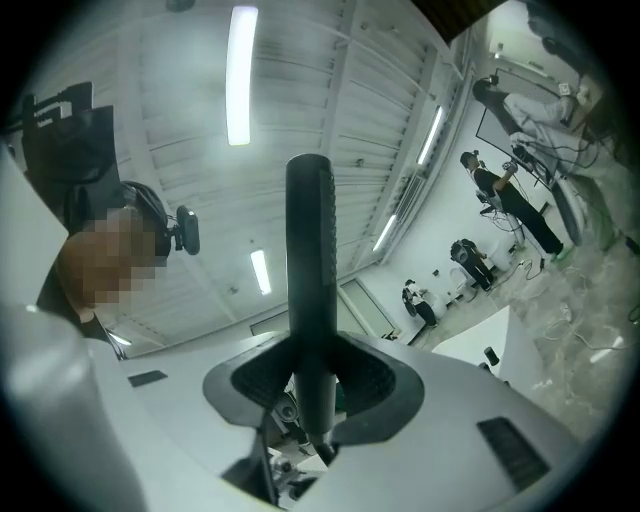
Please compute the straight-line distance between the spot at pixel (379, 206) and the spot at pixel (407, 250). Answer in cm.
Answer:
roughly 215.2 cm
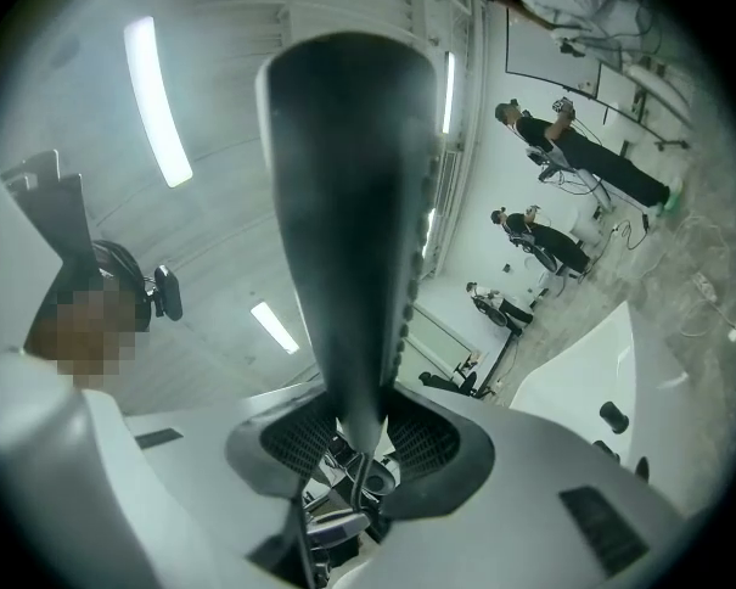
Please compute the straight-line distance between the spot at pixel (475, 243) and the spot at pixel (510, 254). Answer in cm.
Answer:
roughly 83.2 cm
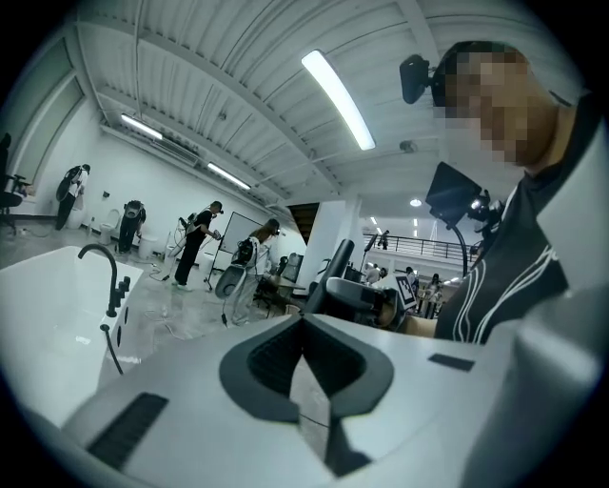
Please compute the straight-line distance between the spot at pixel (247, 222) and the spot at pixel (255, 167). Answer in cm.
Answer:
roughly 134.2 cm
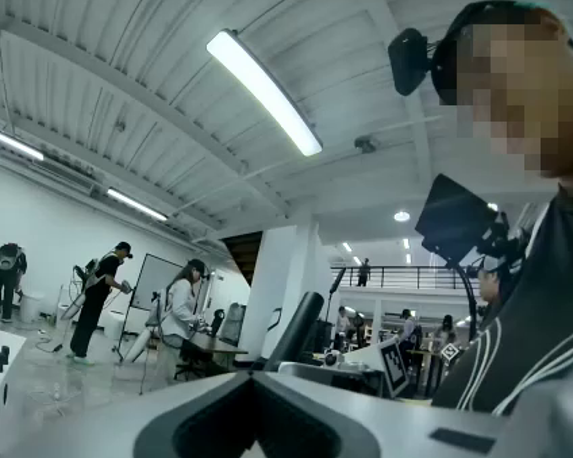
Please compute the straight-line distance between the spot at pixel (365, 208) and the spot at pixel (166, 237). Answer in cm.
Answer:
roughly 421.5 cm
